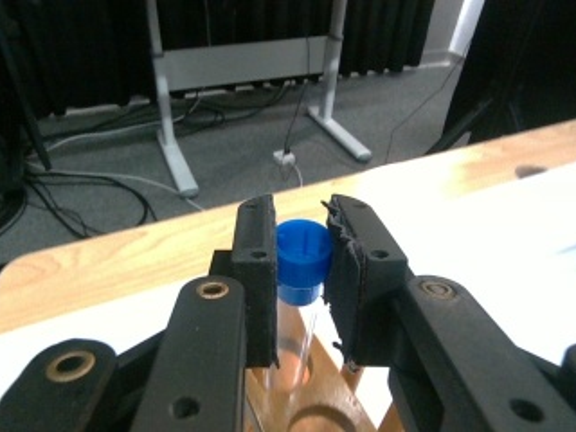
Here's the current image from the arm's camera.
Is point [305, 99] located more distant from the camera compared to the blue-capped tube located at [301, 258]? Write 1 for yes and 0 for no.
1
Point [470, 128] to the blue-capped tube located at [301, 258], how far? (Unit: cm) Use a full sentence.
A straight line from point [470, 128] to the blue-capped tube located at [301, 258] would be 163.5 cm long.
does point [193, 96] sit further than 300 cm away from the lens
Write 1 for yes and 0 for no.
0
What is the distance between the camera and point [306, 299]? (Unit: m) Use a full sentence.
The range from the camera to point [306, 299] is 0.098 m.
